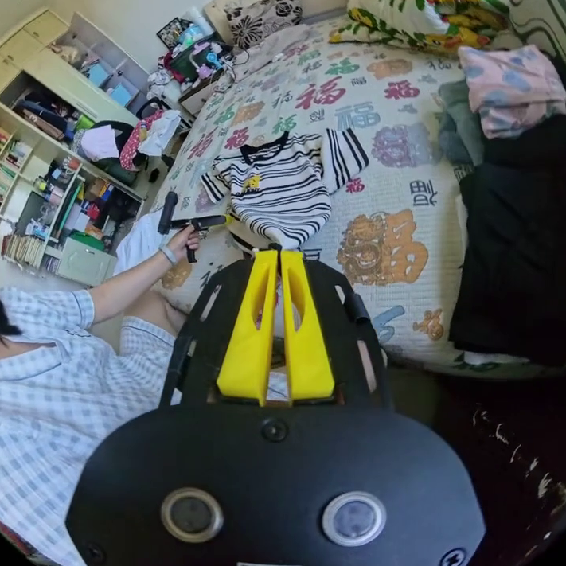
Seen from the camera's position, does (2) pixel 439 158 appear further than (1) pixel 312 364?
Yes

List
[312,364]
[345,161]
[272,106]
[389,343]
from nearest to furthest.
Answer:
[312,364], [389,343], [345,161], [272,106]

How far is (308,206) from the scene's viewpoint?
0.601 m

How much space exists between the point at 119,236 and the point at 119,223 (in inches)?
7.92

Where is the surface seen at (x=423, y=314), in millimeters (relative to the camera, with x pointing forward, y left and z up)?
(414, -291, -72)

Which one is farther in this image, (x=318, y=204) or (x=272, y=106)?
(x=272, y=106)

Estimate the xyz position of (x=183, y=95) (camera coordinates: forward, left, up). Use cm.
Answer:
(169.8, 107.2, 196.0)

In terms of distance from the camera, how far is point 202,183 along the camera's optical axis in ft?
3.038

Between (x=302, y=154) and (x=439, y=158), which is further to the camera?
(x=302, y=154)

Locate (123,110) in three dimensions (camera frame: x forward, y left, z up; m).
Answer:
(1.871, 2.087, 2.169)

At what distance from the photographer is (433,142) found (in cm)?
47.1

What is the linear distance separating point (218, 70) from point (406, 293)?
7.791 ft

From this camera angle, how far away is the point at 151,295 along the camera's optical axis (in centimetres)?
80.7

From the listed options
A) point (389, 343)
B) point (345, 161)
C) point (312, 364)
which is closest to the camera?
point (312, 364)

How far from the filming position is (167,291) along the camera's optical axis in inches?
33.22

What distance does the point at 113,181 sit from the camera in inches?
82.42

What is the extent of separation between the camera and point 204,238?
0.798 meters

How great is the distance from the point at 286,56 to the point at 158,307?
1711 millimetres

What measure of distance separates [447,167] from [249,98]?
1.159 m

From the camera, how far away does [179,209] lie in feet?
3.126

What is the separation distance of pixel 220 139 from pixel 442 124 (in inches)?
39.82

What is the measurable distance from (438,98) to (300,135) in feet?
1.744

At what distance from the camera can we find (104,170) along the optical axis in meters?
2.011
